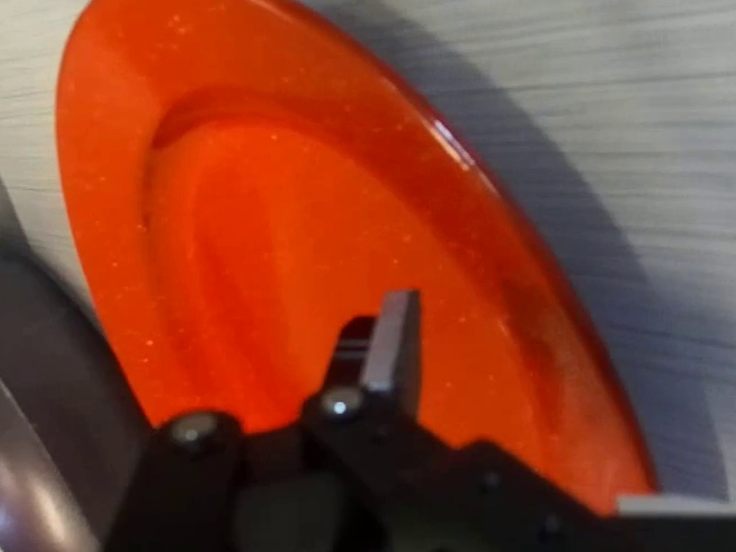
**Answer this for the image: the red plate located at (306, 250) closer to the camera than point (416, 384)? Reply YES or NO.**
NO.

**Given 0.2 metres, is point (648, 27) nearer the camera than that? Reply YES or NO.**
YES.

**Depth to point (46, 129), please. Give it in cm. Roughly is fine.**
Around 38 centimetres.

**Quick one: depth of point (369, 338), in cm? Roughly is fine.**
Around 15 centimetres.

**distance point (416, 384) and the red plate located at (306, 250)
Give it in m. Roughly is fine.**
Around 0.12 metres.

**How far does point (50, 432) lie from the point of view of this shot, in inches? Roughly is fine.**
Around 15 inches.

